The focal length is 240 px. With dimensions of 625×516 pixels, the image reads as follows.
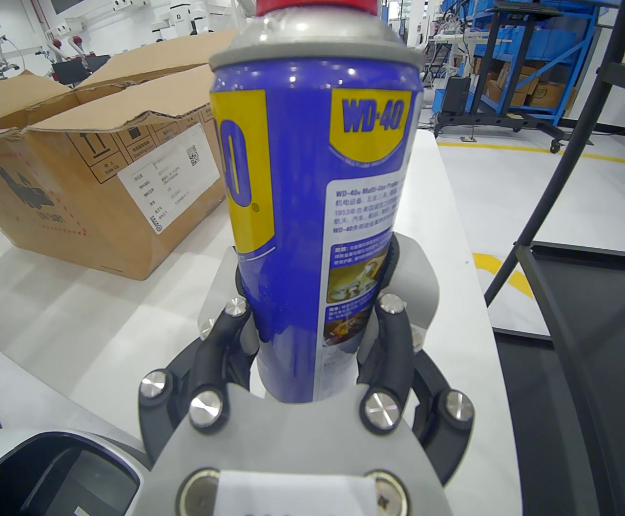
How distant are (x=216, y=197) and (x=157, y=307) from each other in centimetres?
17.3

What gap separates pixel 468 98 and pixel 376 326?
3.04m

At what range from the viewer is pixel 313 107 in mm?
51

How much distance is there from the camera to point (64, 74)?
3229 millimetres

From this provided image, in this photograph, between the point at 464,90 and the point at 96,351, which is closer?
the point at 96,351

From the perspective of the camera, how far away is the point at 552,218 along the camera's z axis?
1.18 meters

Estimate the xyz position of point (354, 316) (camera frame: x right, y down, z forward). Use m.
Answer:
(0.020, 0.025, 0.091)

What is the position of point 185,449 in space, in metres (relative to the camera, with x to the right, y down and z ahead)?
(-0.027, 0.045, 0.052)

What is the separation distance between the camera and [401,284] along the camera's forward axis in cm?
8.7

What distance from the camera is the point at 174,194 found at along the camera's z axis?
264 mm

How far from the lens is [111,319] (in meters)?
0.22

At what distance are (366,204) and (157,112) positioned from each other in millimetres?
124

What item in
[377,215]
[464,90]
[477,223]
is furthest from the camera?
[464,90]

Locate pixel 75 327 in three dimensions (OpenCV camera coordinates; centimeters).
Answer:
(-22.2, 7.3, 21.8)

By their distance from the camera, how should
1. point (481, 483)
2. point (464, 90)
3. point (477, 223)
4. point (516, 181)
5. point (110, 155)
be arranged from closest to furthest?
point (481, 483), point (110, 155), point (477, 223), point (516, 181), point (464, 90)

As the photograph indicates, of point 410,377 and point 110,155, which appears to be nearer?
point 410,377

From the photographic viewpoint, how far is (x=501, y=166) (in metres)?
1.64

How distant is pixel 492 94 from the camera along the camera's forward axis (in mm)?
2233

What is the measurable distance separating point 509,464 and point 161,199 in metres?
0.35

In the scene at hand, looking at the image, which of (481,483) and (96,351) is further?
(96,351)

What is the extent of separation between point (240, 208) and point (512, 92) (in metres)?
3.04

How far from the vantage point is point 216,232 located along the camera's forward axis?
297 mm

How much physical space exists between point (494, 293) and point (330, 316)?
0.72 metres
